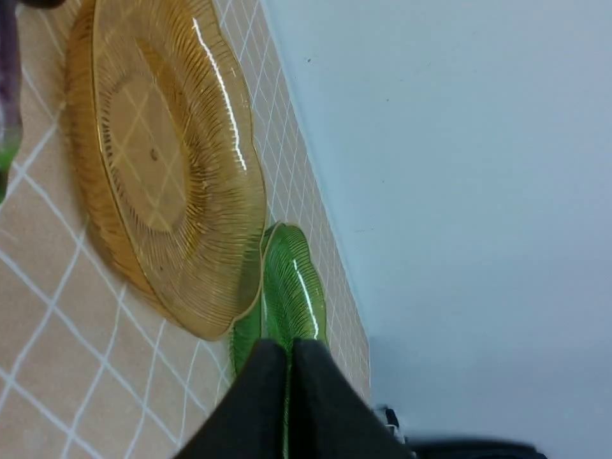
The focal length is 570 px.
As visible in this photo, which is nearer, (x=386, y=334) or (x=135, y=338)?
(x=135, y=338)

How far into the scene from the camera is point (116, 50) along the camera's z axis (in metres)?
0.350

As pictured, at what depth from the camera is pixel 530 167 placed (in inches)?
33.32

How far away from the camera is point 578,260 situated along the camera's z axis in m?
0.938

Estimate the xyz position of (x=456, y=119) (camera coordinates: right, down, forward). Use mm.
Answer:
(208, -153, 816)

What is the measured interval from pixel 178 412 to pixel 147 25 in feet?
0.847

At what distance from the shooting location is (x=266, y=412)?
0.280 feet

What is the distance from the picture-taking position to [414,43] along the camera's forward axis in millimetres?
754

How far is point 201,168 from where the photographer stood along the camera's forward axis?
0.450 meters

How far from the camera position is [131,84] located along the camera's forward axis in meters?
0.366

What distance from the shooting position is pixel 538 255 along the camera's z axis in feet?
3.093

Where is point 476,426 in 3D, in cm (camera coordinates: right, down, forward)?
(35.8, 41.5, 123.1)

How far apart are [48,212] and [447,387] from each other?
104.3 cm

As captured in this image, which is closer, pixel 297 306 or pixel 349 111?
pixel 297 306

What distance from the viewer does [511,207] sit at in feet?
2.933

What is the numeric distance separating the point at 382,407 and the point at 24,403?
1.057m

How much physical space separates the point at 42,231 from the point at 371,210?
0.708 m

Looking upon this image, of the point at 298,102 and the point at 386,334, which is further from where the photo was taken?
the point at 386,334

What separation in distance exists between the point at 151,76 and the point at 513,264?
2.421ft

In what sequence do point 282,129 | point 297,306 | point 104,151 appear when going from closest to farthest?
point 104,151 < point 297,306 < point 282,129

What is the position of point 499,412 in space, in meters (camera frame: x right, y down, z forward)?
(0.393, 0.373, 1.191)

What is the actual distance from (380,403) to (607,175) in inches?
25.10

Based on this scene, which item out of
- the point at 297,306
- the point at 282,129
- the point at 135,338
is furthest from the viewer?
the point at 282,129
